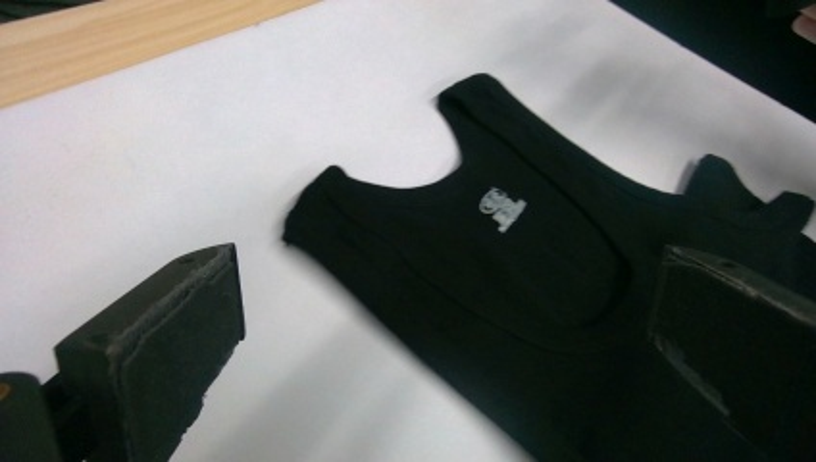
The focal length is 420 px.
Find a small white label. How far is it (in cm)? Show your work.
Position in the image: (503, 206)
Endpoints: (487, 192), (515, 220)
Size in pixels = sqrt((515 - 487)^2 + (220 - 192)^2) = 40 px
True size ≈ 2.5 cm
Depth = focal length * true size / size in pixels = 420 * 2.5 / 40 = 26.2 cm
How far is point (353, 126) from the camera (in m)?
0.269
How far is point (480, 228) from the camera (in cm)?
24.6
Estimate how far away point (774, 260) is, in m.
0.291
